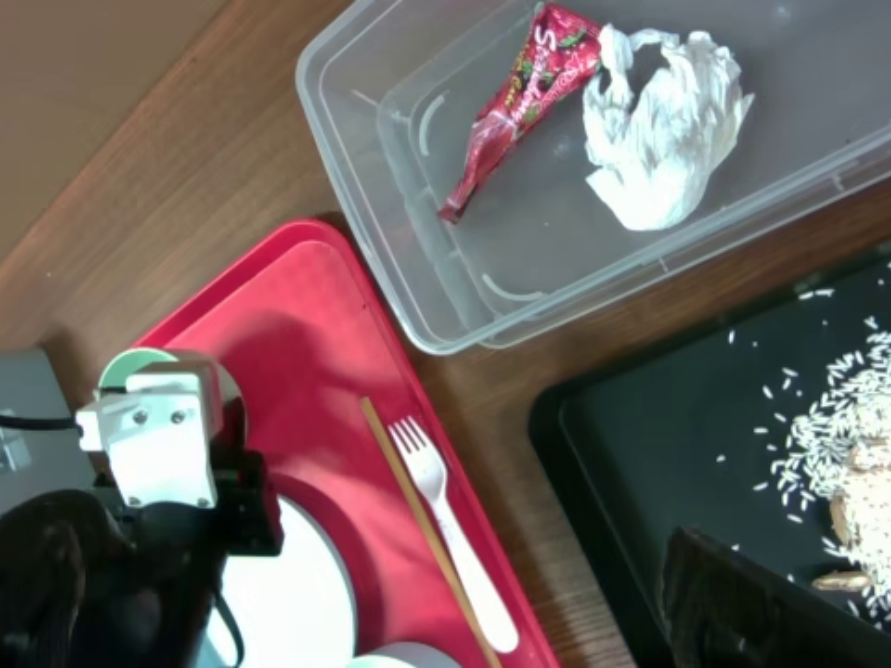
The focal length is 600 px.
If I want the fingers aimed exactly at the white napkin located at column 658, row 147, how do I shift them without going forward?

The offset is 5.6 in right and 1.2 in up.

What is the separation between the fingertips and the red tray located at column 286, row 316?

14.7 in away.

Is the fingertip distance to the red wrapper shorter than 20 in?

yes

If the gripper were to line up with the large round white plate located at column 286, row 592, would it shift left or right?

The large round white plate located at column 286, row 592? left.

Work out whether, in its camera frame, the gripper shifts up or down to point straight at the large round white plate located at column 286, row 592.

Move down in the image.

